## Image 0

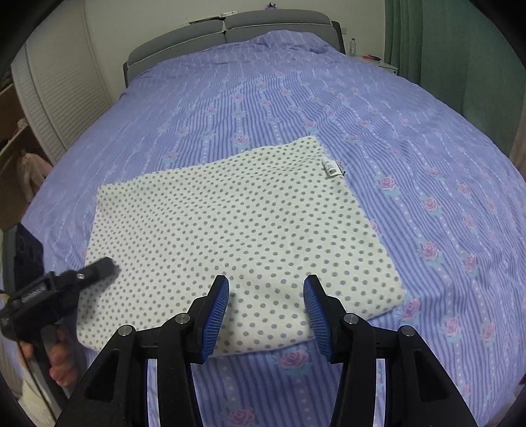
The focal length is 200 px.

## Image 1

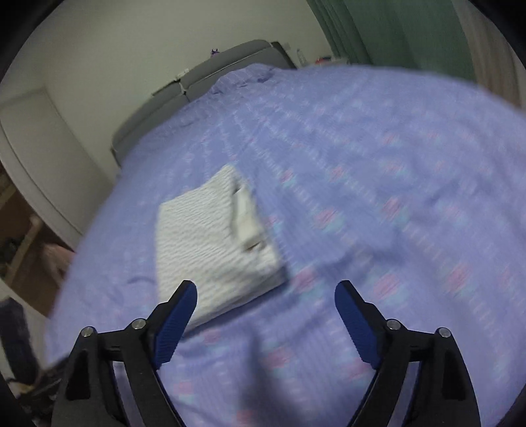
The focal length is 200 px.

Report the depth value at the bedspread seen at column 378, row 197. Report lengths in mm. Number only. 169
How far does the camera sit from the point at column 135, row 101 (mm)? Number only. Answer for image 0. 631
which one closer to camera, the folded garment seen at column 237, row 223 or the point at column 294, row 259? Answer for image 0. point at column 294, row 259
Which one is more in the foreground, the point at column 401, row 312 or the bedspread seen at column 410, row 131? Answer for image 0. point at column 401, row 312
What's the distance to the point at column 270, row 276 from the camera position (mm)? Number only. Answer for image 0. 140
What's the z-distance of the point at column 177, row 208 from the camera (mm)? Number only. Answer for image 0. 192
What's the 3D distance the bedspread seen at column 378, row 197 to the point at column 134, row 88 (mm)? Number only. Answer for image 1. 2352
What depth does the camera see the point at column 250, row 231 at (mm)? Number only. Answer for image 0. 166
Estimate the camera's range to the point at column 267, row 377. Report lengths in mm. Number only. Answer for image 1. 121
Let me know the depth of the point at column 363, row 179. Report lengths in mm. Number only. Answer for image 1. 192
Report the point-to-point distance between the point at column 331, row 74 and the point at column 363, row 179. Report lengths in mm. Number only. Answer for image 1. 606
